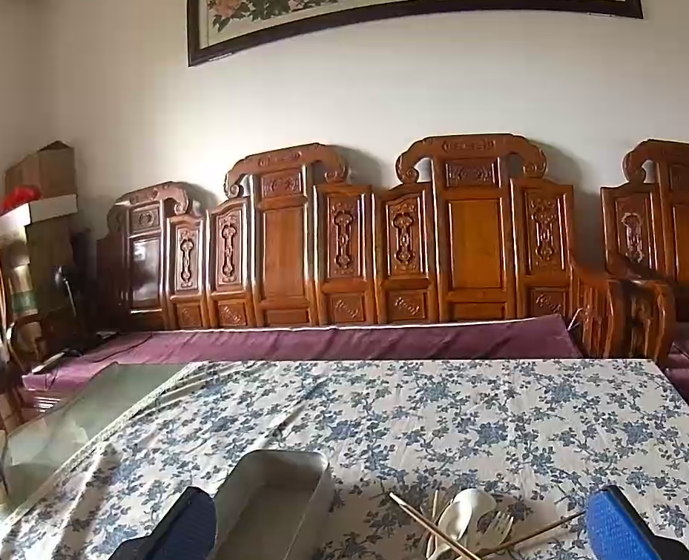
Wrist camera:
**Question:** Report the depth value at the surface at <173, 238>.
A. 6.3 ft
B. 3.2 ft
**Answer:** A

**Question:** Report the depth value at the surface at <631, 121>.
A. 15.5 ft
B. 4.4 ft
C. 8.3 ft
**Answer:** B

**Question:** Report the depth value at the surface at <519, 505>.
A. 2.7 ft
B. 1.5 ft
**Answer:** B

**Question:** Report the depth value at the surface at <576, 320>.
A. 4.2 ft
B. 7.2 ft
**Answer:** A

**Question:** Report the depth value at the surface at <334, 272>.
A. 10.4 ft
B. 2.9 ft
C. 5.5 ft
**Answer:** C

